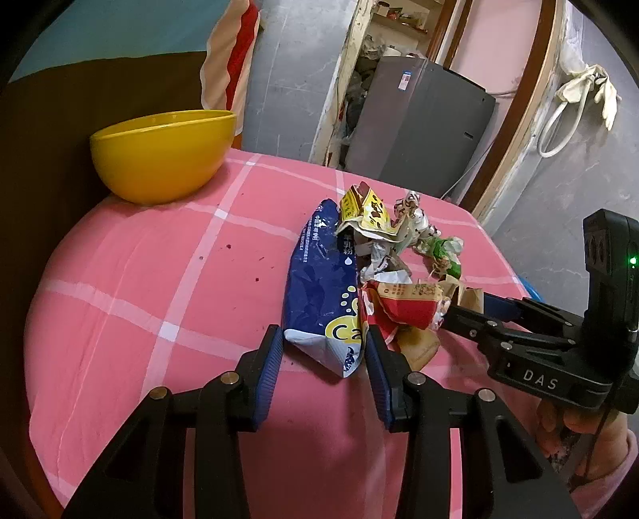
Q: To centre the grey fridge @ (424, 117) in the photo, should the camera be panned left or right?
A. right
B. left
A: A
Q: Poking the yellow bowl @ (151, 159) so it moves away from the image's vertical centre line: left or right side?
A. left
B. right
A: B
